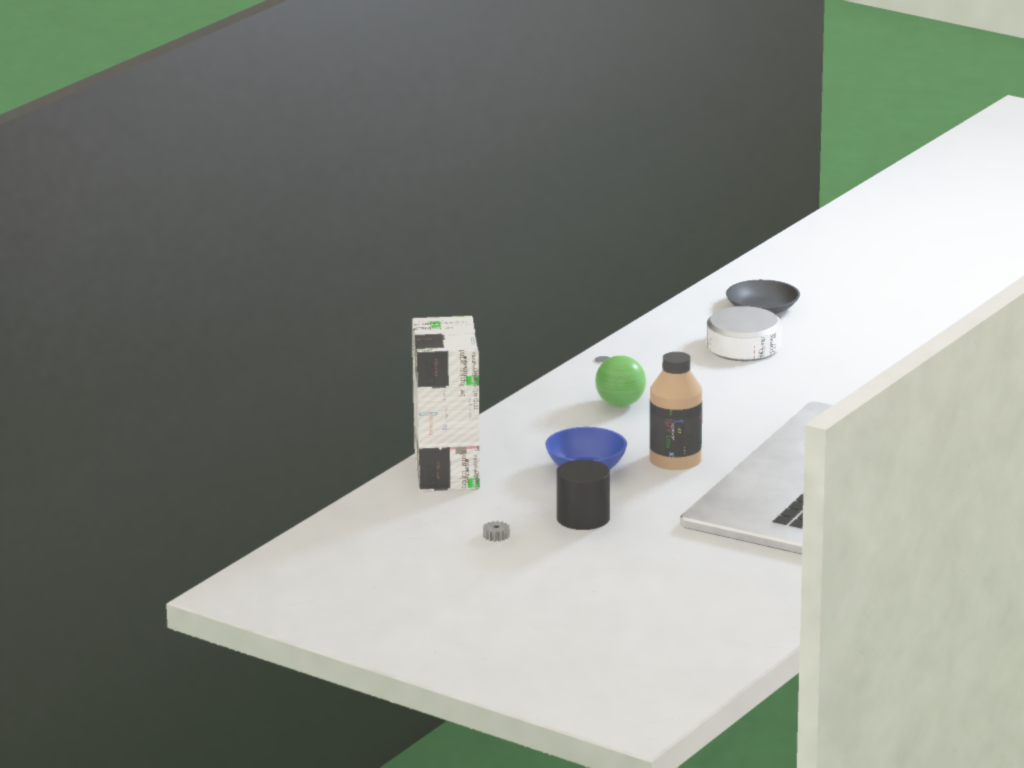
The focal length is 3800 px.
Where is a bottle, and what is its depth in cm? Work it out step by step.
Position in the image: (676, 415)
Opposite edges: (675, 469), (677, 352)
Size in the image = sqrt((677 - 675)^2 + (469 - 352)^2) = 117 px
Physical size ≈ 12.6 cm
Distance = focal length * physical size / size in the image = 3800 * 12.6 / 117 = 409.2 cm
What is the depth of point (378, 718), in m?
4.690
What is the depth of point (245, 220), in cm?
422.6
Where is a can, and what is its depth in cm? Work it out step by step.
Position in the image: (743, 333)
Opposite edges: (706, 333), (780, 333)
Size in the image = 780 - 706 = 74 px
Physical size ≈ 8.4 cm
Distance = focal length * physical size / size in the image = 3800 * 8.4 / 74 = 431.4 cm
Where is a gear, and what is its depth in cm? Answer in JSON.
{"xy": [496, 531], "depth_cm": 388.0}
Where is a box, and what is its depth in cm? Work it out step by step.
Position in the image: (446, 403)
Opposite edges: (444, 317), (448, 490)
Size in the image = sqrt((448 - 444)^2 + (490 - 317)^2) = 173 px
Physical size ≈ 18.2 cm
Distance = focal length * physical size / size in the image = 3800 * 18.2 / 173 = 399.8 cm
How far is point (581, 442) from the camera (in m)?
4.063
